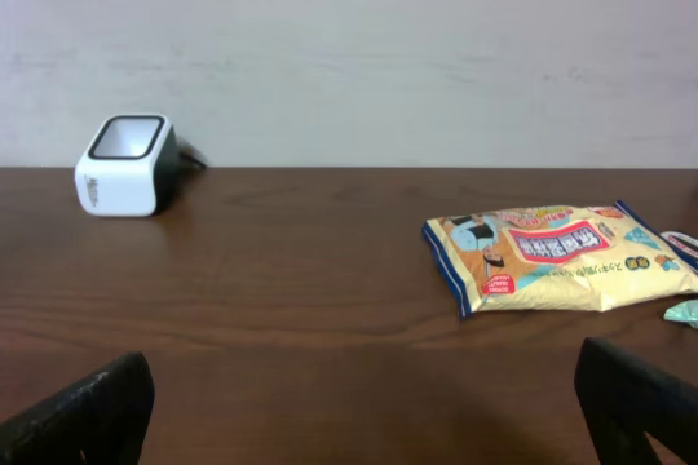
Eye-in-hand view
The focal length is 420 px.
One statement says the white barcode scanner is right of the image centre; another says it is left. Which should be rejected, the first or the second?
a. the first
b. the second
a. the first
Compared with the right side of the image, does the left side show more or less of the white barcode scanner?
a. more
b. less
a. more
